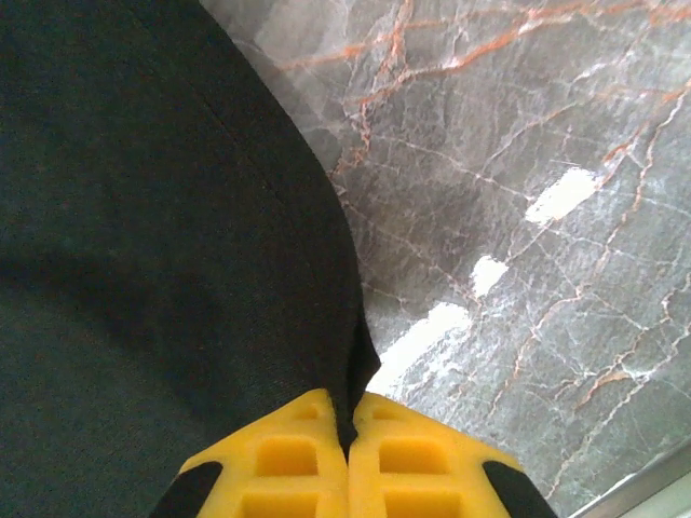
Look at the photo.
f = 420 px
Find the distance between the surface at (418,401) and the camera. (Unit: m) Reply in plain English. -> I'd say 0.126 meters.
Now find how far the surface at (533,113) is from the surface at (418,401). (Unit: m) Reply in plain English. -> Approximately 0.085 meters.
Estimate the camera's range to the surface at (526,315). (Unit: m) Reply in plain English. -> It's roughly 0.115 meters from the lens.
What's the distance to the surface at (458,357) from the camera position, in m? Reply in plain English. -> Depth: 0.120 meters.
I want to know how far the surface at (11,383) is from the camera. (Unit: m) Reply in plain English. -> The surface at (11,383) sits about 0.145 meters away.
